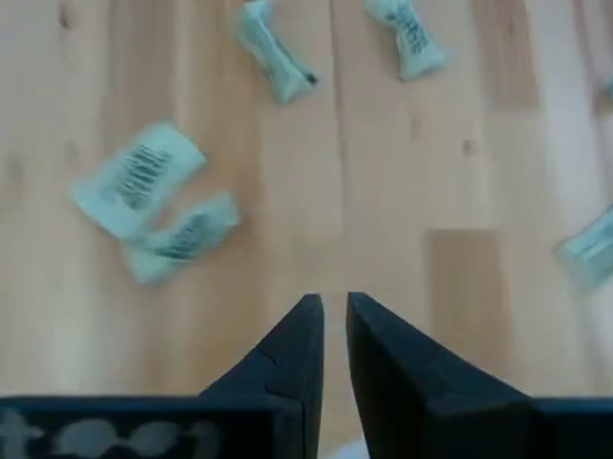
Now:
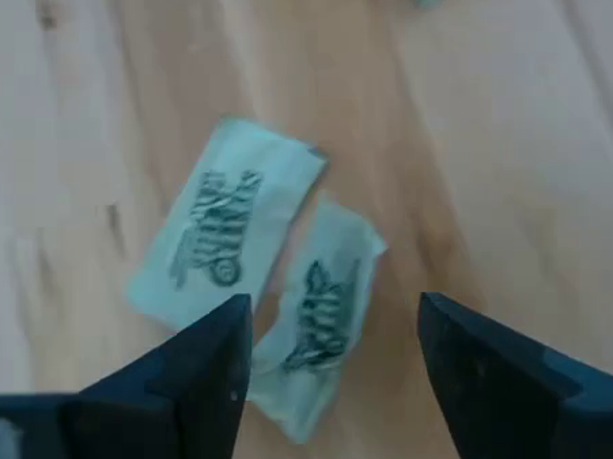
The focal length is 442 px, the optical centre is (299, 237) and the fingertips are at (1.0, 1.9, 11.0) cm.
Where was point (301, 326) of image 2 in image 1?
[177, 237]
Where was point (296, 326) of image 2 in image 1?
[174, 236]
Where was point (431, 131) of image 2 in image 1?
[264, 163]
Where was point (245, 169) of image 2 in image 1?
[164, 151]
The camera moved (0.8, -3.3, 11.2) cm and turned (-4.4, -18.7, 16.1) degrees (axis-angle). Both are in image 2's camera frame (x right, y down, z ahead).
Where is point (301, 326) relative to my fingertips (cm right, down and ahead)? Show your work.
Match in image 1: (177, 237)
Lens distortion: small
With the camera's turn undone = (177, 237) rotated by (4.4, 18.7, -16.1) degrees = (322, 217)
Shift in y = 217 − 326 = -109 px
Pixels from centre = 217 − 237 = -20 px
Depth = (focal length × move down − pixels from centre × move ahead) / shift = (442 × (-3.3) − (-20) × 11.2) / (-109) = (-1458.6 − (-224)) / (-109) = -1234.6 / (-109) = 11.3 cm
Right of the camera = (x − centre x) × depth / focal length = (301 − 299) × 11.3 / 442 = 0.1 cm
Down from the camera = (y − centre y) × depth / focal length = (326 − 237) × 11.3 / 442 = 2.3 cm
From the fingertips = (right, down, depth) − fingertips = (0.1, 2.3, 11.3) − (1.0, 1.9, 11.0) = (-0.9, 0.4, 0.3) cm
Between the fingers? yes
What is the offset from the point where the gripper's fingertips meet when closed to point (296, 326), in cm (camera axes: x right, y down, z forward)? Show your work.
Match in image 1: (174, 236)
Lens distortion: small
With the camera's turn undone = (174, 236) rotated by (4.4, 18.7, -16.1) degrees = (319, 216)
Shift in y = 216 − 326 = -110 px
Pixels from centre = 216 − 237 = -21 px
Depth = (focal length × move down − pixels from centre × move ahead) / shift = (442 × (-3.3) − (-21) × 11.2) / (-110) = (-1458.6 − (-235.2)) / (-110) = -1223.4 / (-110) = 11.1 cm
Right of the camera = (x − centre x) × depth / focal length = (296 − 299) × 11.1 / 442 = -0.1 cm
Down from the camera = (y − centre y) × depth / focal length = (326 − 237) × 11.1 / 442 = 2.2 cm
From the fingertips = (right, down, depth) − fingertips = (-0.1, 2.2, 11.1) − (1.0, 1.9, 11.0) = (-1.1, 0.3, 0.1) cm
Between the fingers? yes
